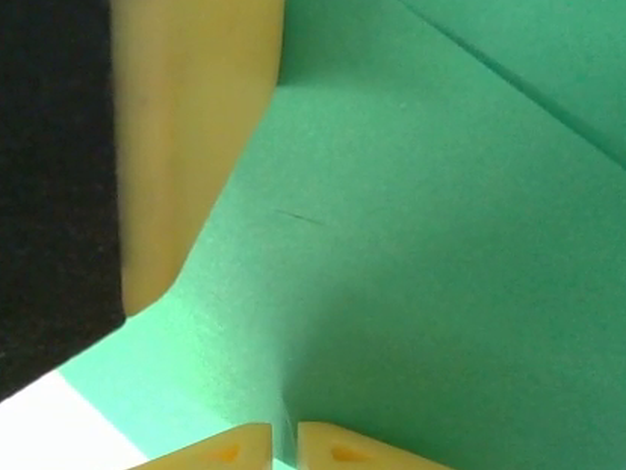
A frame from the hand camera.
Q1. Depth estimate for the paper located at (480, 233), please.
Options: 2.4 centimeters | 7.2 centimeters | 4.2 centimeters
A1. 7.2 centimeters

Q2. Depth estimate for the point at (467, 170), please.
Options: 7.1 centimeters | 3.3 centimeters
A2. 7.1 centimeters

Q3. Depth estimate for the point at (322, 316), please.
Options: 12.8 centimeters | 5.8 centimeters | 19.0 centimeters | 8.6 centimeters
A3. 8.6 centimeters

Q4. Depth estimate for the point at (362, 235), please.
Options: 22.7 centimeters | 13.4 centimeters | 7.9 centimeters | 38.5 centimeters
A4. 7.9 centimeters

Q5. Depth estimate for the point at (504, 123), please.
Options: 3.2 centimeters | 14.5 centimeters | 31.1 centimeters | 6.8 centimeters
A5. 6.8 centimeters

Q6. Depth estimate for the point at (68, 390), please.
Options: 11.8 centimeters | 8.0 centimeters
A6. 11.8 centimeters

